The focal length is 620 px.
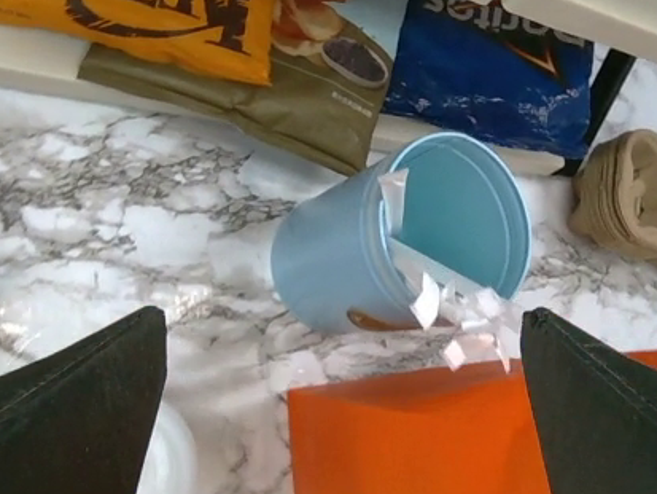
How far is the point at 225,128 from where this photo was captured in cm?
45.7

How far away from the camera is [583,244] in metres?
0.594

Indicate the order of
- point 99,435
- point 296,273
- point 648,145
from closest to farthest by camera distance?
point 99,435
point 296,273
point 648,145

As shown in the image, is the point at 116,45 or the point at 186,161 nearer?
the point at 116,45

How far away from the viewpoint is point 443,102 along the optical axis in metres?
0.477

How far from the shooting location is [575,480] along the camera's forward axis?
4.33 inches

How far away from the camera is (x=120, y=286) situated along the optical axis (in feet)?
1.345

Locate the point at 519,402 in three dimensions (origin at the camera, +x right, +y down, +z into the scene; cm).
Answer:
(8.0, 6.5, 25.6)

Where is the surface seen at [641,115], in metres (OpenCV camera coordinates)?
(0.347, -0.145, 0.665)

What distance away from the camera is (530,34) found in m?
0.485

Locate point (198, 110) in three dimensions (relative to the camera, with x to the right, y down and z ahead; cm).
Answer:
(-8.2, -8.7, 40.2)

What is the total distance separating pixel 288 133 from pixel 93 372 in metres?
0.324

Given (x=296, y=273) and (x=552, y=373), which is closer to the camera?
(x=552, y=373)

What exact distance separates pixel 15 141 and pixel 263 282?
0.182 metres

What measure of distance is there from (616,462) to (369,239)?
23.7cm

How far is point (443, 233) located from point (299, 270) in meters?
0.101

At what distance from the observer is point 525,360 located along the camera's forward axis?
0.143 metres

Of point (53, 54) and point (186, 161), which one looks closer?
point (53, 54)

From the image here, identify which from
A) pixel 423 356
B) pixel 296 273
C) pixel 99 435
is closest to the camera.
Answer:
pixel 99 435

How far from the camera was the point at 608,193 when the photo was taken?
0.516 m

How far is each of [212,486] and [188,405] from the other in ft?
0.182

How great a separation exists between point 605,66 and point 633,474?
1.758ft

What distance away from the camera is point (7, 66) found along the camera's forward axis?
37.6 centimetres
